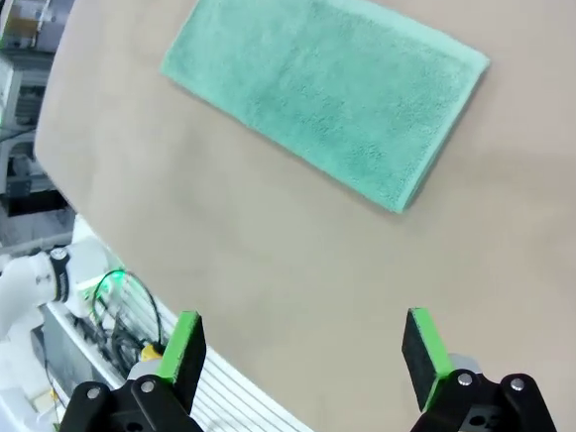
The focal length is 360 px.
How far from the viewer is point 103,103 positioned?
0.523m

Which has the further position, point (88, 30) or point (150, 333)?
point (150, 333)

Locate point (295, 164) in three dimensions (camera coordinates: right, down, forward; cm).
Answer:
(0.8, -5.2, 36.6)

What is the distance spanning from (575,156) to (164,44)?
0.505 metres

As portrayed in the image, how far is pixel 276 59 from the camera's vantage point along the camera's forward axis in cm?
36.3

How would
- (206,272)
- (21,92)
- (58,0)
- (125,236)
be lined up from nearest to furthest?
(206,272) → (125,236) → (21,92) → (58,0)

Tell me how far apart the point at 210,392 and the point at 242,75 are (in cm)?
59.8

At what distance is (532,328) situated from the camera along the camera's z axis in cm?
26.3

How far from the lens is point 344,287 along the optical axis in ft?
1.154

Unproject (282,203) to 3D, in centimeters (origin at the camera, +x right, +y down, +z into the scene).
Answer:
(-0.6, -1.3, 37.8)

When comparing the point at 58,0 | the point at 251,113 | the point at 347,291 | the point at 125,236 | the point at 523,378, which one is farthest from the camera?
the point at 58,0

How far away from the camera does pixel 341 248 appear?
1.149ft

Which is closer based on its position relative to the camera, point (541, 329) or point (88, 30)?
point (541, 329)

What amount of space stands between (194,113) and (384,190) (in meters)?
0.251

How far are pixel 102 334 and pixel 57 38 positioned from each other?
2.750m

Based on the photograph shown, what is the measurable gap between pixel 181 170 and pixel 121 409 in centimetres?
38.7

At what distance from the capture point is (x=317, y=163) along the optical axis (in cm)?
35.2

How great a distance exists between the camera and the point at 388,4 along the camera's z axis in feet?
0.985

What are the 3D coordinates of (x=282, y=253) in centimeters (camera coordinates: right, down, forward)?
(-0.6, 4.0, 38.4)

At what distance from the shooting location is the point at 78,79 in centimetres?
56.5

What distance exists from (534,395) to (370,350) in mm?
282

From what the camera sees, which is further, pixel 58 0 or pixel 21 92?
pixel 58 0

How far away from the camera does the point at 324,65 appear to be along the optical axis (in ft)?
1.109
